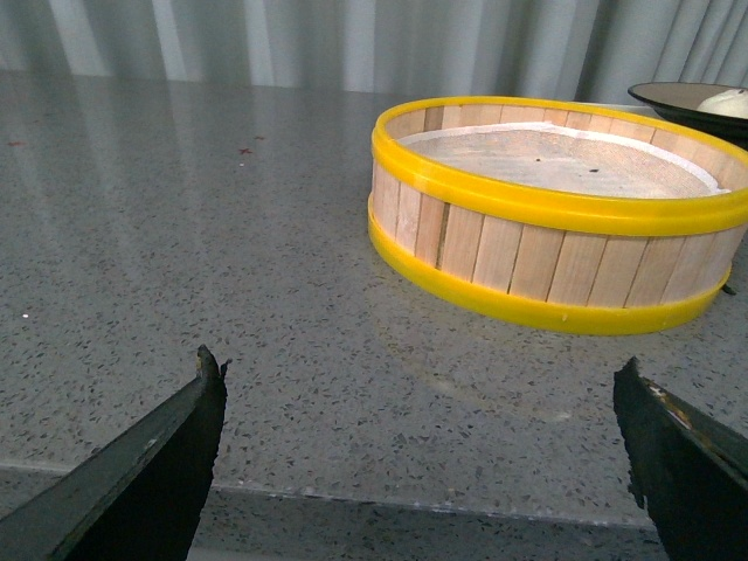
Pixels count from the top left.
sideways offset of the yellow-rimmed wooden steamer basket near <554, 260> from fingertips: right by 7.1 cm
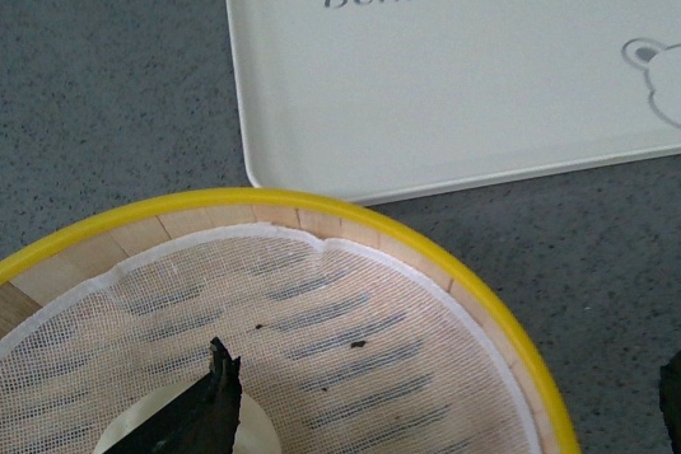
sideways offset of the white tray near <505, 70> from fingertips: right by 6.0 cm
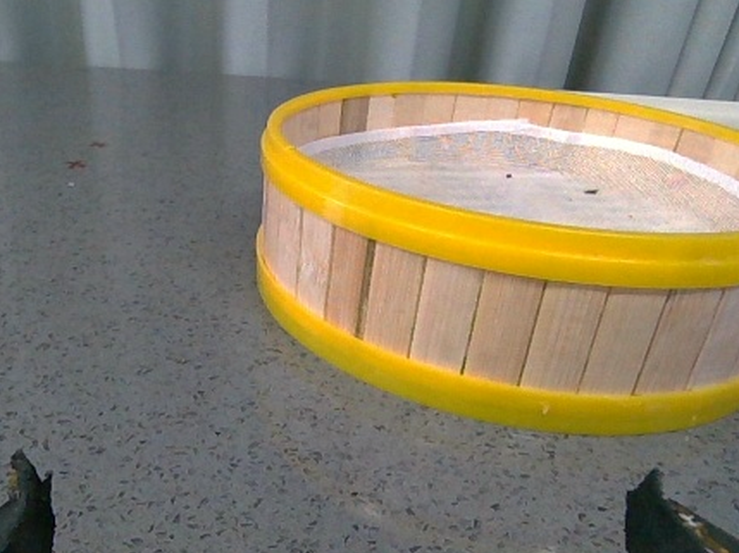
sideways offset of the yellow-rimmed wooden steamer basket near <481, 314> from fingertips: right by 5.4 cm
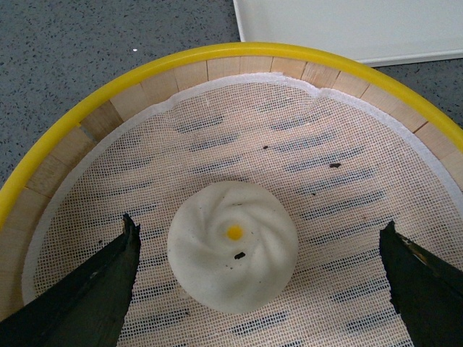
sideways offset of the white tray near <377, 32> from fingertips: right by 10.9 cm
